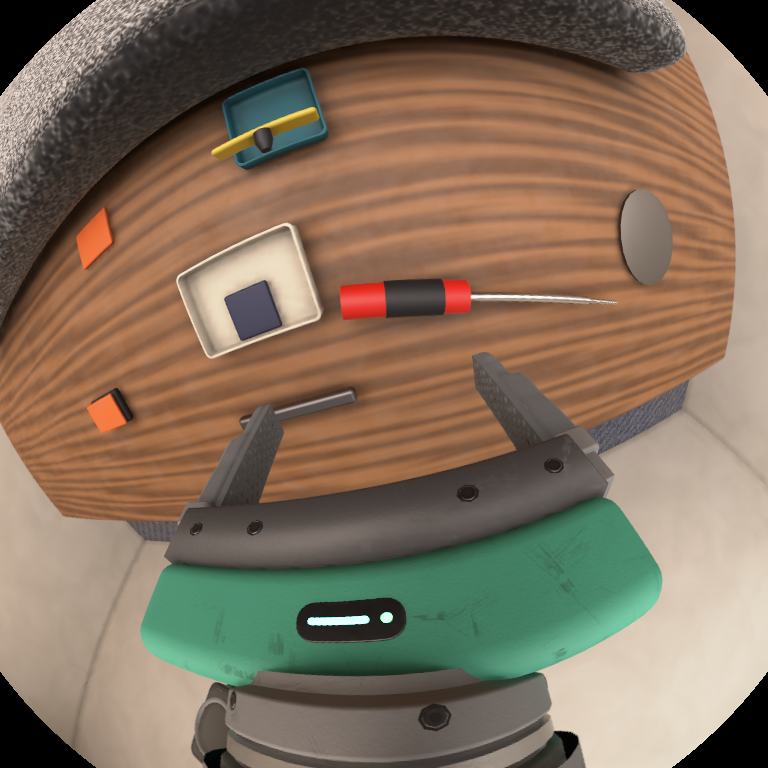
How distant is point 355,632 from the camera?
0.110 ft

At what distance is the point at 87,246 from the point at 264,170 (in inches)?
10.74

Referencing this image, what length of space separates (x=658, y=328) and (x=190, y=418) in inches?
28.41

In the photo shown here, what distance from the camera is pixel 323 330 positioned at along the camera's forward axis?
29.5 cm

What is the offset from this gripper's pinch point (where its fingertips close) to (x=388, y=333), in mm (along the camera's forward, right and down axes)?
(148, 11, -59)

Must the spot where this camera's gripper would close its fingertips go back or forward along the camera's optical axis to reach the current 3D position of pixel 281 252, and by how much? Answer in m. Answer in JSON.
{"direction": "forward", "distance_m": 0.100}

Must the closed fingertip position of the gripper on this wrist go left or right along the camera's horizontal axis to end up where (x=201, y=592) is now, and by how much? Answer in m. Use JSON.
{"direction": "left", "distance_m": 0.033}

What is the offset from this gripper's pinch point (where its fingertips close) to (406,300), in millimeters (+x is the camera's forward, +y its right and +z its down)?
(98, 26, -81)

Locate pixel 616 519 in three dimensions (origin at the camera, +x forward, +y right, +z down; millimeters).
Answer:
(37, 43, 25)

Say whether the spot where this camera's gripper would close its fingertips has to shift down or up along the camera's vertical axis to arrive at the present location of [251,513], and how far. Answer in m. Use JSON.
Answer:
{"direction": "down", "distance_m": 0.027}

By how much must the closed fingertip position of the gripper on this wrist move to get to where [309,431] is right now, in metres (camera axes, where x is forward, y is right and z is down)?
(0.197, -0.087, 0.053)

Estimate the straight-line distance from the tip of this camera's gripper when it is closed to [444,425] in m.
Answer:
0.226

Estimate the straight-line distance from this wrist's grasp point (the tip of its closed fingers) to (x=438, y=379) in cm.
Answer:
18.9

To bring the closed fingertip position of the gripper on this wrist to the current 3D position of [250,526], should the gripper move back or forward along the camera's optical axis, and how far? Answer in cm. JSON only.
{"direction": "back", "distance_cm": 9.3}

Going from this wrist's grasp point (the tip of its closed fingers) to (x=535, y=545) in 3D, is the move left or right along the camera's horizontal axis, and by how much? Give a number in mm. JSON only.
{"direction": "right", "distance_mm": 33}

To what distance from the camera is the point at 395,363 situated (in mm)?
316

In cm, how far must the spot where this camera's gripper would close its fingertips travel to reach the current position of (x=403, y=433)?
21.6

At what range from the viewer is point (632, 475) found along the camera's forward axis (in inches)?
47.29

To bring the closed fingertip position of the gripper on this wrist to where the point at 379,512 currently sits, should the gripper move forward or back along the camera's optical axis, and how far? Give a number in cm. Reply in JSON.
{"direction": "back", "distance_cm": 9.5}

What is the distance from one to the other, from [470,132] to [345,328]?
0.826ft
